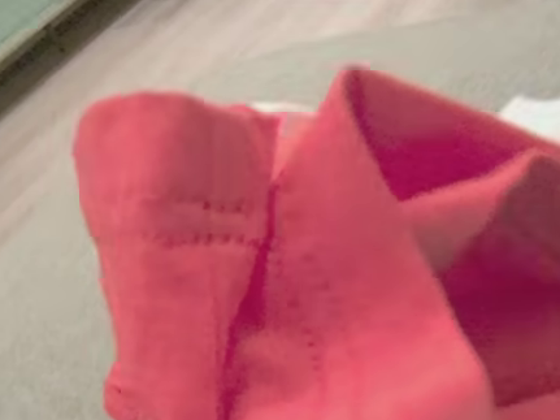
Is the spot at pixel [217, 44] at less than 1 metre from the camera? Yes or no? No.
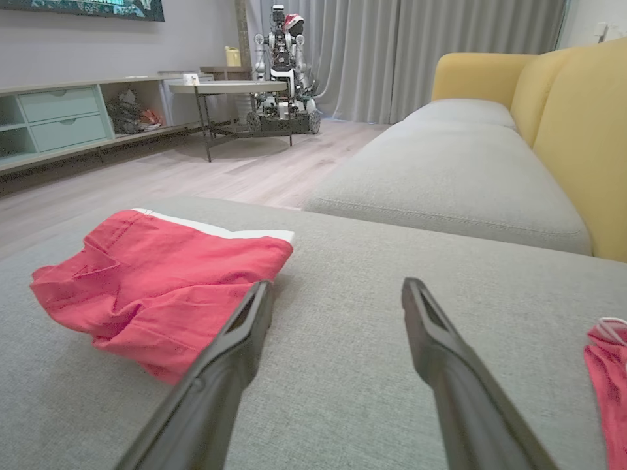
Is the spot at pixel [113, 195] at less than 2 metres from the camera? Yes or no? Yes.
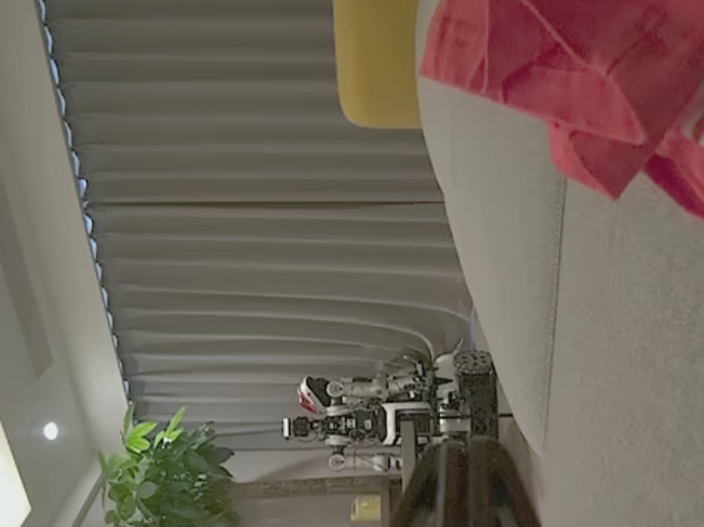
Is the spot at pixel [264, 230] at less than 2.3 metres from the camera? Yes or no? No.
